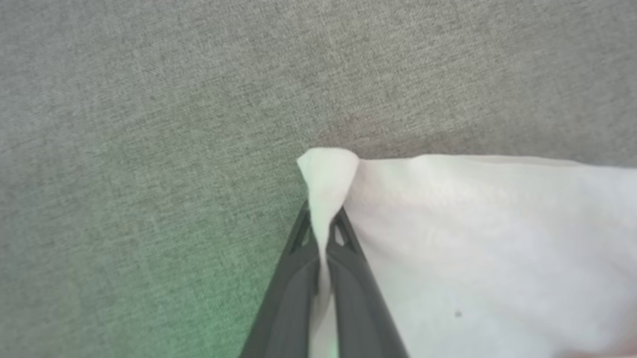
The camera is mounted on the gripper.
How far away from the viewer does point (409,244) sit?
Roughly 100 mm

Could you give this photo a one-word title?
Pinch

What's the distance from my viewpoint to the point at (486,237)?
Roughly 99 mm

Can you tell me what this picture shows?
A dark gripper is pinching a fold of white fabric over a grey woven-looking surface.

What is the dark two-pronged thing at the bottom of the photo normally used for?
It is normally used for gripping and picking things up.

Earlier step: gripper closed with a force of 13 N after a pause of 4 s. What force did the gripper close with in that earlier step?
13 N

